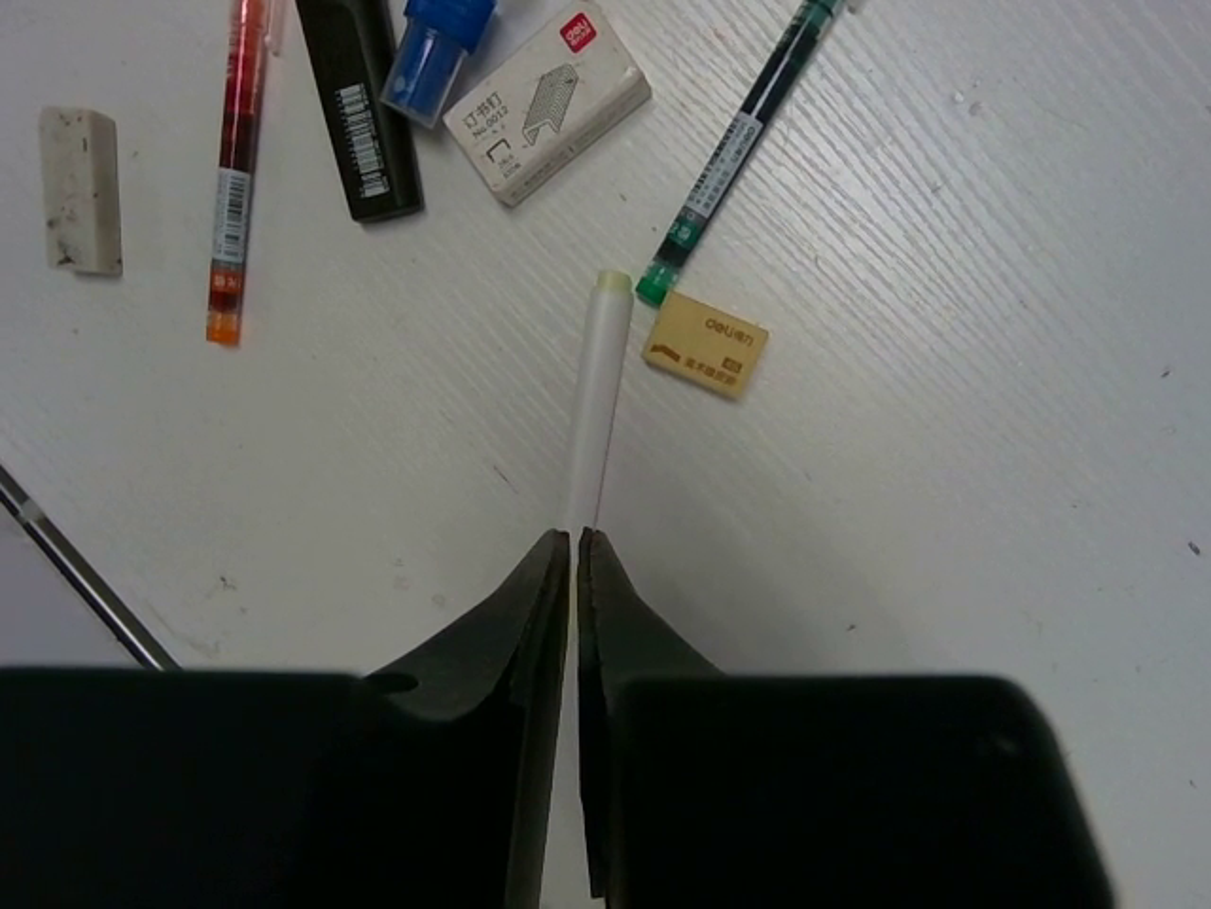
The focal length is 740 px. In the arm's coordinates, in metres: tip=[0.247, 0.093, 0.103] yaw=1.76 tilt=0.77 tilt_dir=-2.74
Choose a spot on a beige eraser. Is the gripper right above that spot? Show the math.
Beige eraser: at (704, 345)
Where the gripper would land: (642, 477)
Offset right in the image ≈ 0.019 m
Offset up in the image ≈ 0.042 m
Image right, in the arm's axes = (cos(yaw), sin(yaw)) = (cos(1.76), sin(1.76)) = (-0.188, 0.982)
Image up, in the arm's axes = (-sin(yaw), cos(yaw)) = (-0.982, -0.188)
Move = offset right × image right + offset up × image up = 0.019 × (-0.188, 0.982) + 0.042 × (-0.982, -0.188) = (-0.045, 0.011) m
Target = tip + move = (0.247, 0.093) + (-0.045, 0.011) = (0.202, 0.104) m
Length of the move = √((-0.045)² + 0.011²) = 0.046 m
Lined up (within 0.02 m)? 0.046 ≥ 0.02, so no
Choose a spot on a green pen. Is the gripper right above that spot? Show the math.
Green pen: at (801, 38)
Where the gripper would land: (642, 477)
Offset right in the image ≈ 0.043 m
Offset up in the image ≈ 0.126 m
Image right, in the arm's axes = (cos(yaw), sin(yaw)) = (cos(1.76), sin(1.76)) = (-0.188, 0.982)
Image up, in the arm's axes = (-sin(yaw), cos(yaw)) = (-0.982, -0.188)
Move = offset right × image right + offset up × image up = 0.043 × (-0.188, 0.982) + 0.126 × (-0.982, -0.188) = (-0.132, 0.019) m
Target = tip + move = (0.247, 0.093) + (-0.132, 0.019) = (0.115, 0.112) m
Length of the move = √((-0.132)² + 0.019²) = 0.133 m
Lined up (within 0.02 m)? 0.133 ≥ 0.02, so no
